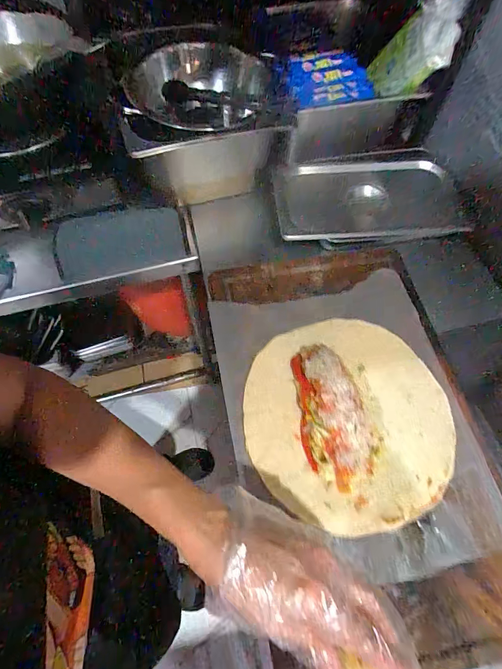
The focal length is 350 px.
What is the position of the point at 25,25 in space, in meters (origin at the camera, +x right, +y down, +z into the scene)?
(-0.404, -0.554, 0.602)

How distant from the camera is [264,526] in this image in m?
0.26

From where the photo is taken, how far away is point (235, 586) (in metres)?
0.23

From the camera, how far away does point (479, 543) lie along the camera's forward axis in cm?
39.8

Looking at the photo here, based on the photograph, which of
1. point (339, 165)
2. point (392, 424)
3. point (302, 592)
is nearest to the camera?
point (302, 592)

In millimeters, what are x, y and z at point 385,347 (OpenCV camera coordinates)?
(183, 17, 483)

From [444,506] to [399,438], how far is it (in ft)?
0.28

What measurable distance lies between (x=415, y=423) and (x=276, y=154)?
46.5cm

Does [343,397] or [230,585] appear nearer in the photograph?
[230,585]

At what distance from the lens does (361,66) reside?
24.61 inches

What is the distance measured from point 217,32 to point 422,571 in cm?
81.9

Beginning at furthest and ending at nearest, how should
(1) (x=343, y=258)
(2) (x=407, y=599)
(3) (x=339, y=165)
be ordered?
(3) (x=339, y=165), (1) (x=343, y=258), (2) (x=407, y=599)

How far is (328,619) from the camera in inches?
8.51

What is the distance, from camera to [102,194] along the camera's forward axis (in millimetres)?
590

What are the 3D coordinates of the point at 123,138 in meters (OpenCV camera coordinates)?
(-0.190, -0.294, 0.511)

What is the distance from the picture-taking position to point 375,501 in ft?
1.32

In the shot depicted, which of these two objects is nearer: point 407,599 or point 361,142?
point 407,599

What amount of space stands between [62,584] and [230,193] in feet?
1.95

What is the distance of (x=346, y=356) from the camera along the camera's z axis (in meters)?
0.48

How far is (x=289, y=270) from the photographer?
20.77 inches

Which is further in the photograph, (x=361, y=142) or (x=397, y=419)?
(x=361, y=142)

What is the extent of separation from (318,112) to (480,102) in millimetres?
253

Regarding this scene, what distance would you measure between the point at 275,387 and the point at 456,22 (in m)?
0.59
